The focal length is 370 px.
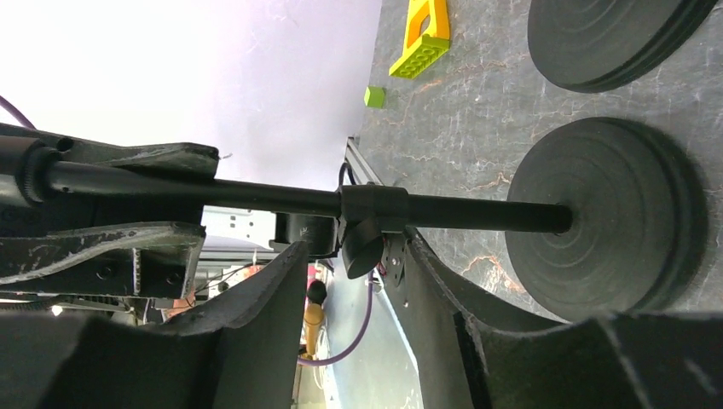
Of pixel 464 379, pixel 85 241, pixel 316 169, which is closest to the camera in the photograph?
pixel 464 379

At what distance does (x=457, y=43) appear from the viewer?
365 mm

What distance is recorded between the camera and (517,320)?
0.070 m

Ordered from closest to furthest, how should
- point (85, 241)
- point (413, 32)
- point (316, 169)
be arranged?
point (85, 241) → point (413, 32) → point (316, 169)

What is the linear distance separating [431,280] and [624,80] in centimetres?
17.3

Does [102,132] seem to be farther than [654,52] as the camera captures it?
Yes

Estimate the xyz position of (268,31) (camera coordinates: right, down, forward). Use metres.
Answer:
(-0.165, -0.314, 0.659)

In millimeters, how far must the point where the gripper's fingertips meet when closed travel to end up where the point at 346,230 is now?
23

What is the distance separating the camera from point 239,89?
27.31 inches

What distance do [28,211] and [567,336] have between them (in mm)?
212

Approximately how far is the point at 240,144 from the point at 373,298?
1.347 feet

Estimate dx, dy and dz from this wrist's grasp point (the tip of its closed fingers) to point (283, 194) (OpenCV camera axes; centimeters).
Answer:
(-3.5, -2.2, 2.5)

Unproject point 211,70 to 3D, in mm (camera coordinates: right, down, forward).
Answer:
(-270, -248, 670)

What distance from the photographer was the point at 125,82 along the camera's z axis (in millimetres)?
650

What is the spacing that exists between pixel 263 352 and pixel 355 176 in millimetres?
633

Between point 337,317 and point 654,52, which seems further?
point 337,317

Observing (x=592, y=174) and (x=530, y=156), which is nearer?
(x=592, y=174)

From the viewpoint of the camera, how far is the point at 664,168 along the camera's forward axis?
0.537ft

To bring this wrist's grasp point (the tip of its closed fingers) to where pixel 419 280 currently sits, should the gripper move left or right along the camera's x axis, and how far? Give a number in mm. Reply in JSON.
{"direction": "right", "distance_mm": 20}

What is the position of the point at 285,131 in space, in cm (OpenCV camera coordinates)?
(-15.1, -15.0, 74.8)

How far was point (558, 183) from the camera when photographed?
0.212 meters

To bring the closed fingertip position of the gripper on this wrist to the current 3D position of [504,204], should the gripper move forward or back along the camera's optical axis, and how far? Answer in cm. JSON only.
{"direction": "forward", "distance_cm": 4.6}

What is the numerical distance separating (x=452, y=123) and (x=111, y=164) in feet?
0.969

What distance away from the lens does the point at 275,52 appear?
677 millimetres

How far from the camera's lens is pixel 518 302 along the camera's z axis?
0.263 m

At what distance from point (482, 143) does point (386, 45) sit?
33.4 centimetres

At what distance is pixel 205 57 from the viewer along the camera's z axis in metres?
0.658
